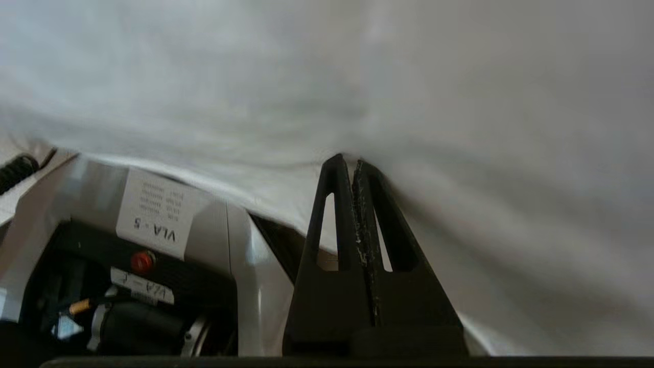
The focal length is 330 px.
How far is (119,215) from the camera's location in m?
0.449

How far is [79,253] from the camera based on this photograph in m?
0.466

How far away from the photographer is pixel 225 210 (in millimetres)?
434

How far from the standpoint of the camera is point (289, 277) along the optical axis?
44.8 centimetres

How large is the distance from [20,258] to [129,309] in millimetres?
164

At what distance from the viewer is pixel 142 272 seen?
0.457m

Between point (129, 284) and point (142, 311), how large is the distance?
65 mm

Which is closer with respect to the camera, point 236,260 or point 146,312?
point 236,260

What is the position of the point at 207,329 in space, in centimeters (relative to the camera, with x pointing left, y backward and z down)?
(18.7, -50.9, 22.2)

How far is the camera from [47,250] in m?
0.464

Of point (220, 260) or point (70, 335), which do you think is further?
point (70, 335)

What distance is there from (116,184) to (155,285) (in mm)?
150

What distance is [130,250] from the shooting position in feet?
1.490

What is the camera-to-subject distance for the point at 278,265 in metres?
0.439

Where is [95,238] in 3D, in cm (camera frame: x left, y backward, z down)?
(32.5, -45.8, 7.3)

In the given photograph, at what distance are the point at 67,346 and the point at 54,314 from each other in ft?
0.185

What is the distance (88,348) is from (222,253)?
0.314 meters

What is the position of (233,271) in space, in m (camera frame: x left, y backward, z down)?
(0.126, -0.438, 0.113)

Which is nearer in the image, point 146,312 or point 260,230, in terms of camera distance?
point 260,230

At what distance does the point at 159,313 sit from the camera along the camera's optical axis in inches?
19.76

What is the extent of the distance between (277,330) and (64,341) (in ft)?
1.176
